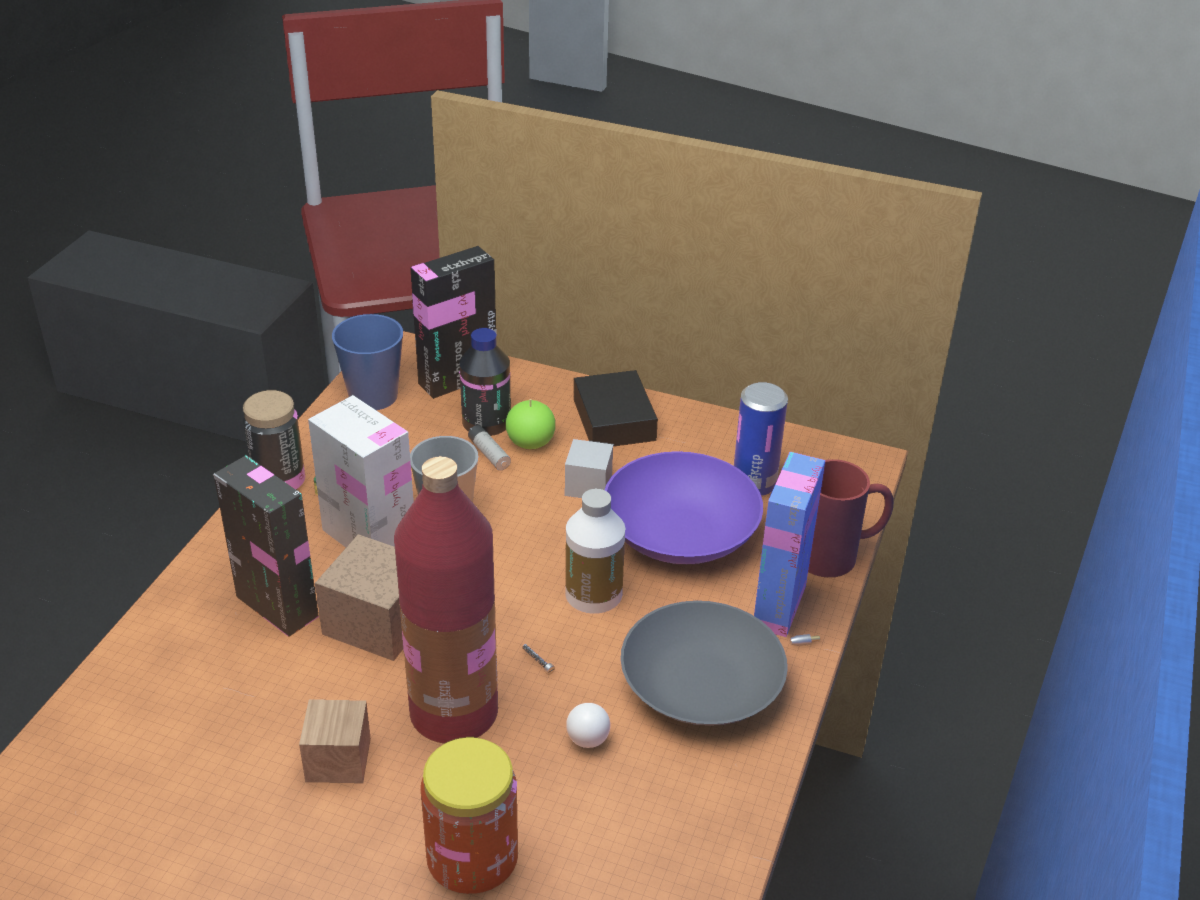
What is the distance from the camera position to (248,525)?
1440 mm

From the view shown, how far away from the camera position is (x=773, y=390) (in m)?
1.636

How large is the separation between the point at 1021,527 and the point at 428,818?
196.1 centimetres

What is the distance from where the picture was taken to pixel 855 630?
2.267m

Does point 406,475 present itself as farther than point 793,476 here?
Yes

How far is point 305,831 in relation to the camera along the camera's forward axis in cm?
131.4

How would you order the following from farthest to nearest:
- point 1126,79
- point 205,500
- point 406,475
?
point 1126,79 > point 205,500 > point 406,475

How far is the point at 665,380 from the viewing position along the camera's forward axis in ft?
6.914

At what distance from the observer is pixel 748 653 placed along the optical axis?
148.4 cm

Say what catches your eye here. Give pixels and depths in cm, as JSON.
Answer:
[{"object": "plug", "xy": [803, 639], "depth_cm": 150.4}, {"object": "bottle", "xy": [485, 384], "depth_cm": 172.5}]

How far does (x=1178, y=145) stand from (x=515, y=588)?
120.05 inches

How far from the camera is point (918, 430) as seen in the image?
6.569ft

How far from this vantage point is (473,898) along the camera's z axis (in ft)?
4.146

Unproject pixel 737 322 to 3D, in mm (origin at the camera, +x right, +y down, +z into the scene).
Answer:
(191, -177, 2003)

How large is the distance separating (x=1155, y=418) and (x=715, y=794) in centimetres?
54.0

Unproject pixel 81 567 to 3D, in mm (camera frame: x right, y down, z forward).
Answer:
(-990, 224, 2749)

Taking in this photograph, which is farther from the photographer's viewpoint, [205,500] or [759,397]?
[205,500]

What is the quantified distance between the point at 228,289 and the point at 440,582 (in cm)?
187.3
